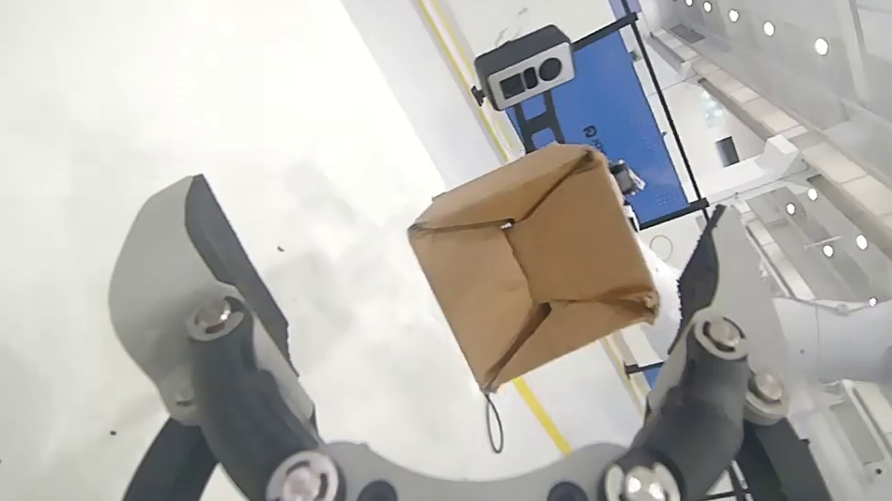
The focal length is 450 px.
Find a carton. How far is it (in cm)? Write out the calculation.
Position in the image: (531, 265)
Edges: (439, 304), (628, 221)
Span in pixels = sqrt((628 - 439)**2 + (304 - 221)**2) = 206 px
Real span ~ 8.5 cm
Depth = focal length * real span / span in pixels = 450 * 8.5 / 206 = 18.6 cm
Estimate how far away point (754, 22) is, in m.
6.696
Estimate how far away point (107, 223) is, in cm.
25.4
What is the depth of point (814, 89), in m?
6.083
